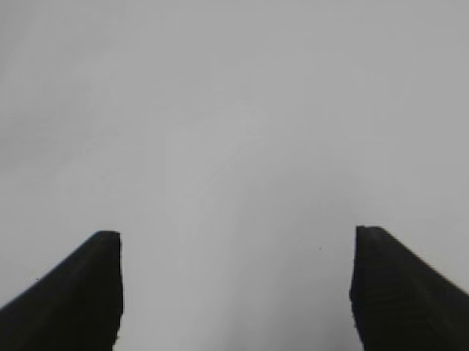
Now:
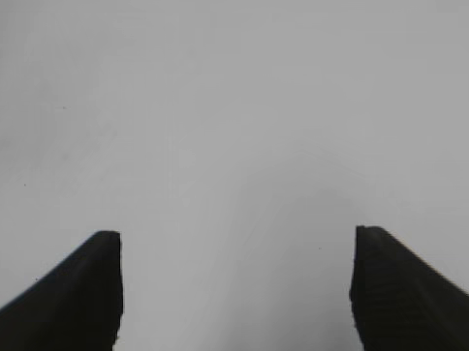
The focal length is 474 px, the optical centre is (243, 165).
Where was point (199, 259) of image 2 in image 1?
[199, 259]
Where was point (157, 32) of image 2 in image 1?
[157, 32]
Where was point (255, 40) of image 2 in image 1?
[255, 40]
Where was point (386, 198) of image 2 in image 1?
[386, 199]
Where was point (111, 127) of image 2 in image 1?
[112, 127]
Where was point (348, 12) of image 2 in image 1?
[348, 12]
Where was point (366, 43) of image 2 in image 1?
[366, 44]
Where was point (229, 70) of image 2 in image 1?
[229, 70]
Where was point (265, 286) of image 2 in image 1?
[266, 286]
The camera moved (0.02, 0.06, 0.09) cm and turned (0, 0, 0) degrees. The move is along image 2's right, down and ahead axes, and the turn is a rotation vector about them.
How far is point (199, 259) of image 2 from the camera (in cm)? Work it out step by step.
Same point in image 1: (199, 259)
Lens distortion: small
Without the rotation = (199, 259) rotated by (0, 0, 0) degrees = (199, 259)
Shift in x = 199 − 199 = 0 px, too small to triangulate
Depth ≈ 37.6 cm
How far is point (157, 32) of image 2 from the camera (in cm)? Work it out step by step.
Same point in image 1: (157, 32)
Lens distortion: small
Without the rotation = (157, 32) rotated by (0, 0, 0) degrees = (157, 32)
Shift in x = 157 − 157 = 0 px, too small to triangulate
Depth ≈ 52.9 cm
